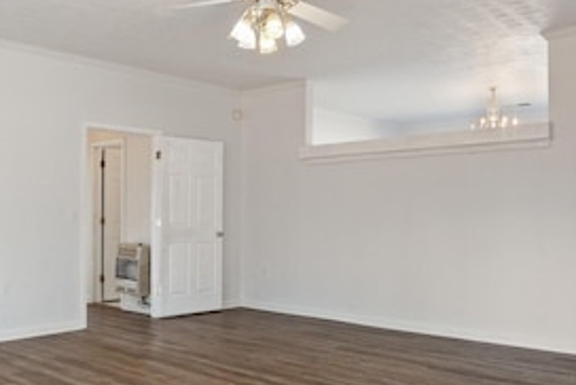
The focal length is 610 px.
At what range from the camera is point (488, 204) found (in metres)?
6.26

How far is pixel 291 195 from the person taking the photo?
7811 mm

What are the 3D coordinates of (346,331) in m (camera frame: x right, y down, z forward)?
(0.59, 1.50, 6.60)

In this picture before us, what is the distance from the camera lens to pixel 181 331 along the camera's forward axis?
636 cm

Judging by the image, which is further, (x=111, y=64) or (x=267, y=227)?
(x=267, y=227)

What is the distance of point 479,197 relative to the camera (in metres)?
6.32

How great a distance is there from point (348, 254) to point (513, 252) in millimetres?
1875

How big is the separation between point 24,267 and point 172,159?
2.19 meters

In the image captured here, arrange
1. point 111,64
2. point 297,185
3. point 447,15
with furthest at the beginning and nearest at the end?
point 297,185 → point 111,64 → point 447,15

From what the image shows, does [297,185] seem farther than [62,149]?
Yes

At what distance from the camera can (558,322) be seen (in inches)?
227

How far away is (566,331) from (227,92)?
4778 mm

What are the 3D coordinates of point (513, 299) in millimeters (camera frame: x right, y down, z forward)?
(2116, 1036, 6058)

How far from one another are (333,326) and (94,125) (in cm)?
344

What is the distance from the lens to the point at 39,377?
437 centimetres

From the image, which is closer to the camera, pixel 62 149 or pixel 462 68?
pixel 62 149

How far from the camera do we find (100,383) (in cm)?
428

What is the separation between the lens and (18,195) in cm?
576

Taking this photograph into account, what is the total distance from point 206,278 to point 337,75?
2.98m

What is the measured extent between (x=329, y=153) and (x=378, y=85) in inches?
58.3

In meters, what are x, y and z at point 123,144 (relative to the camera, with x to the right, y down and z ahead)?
(-2.35, -0.66, 8.49)

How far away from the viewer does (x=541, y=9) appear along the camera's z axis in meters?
5.26

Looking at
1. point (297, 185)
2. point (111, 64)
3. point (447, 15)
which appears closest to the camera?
point (447, 15)
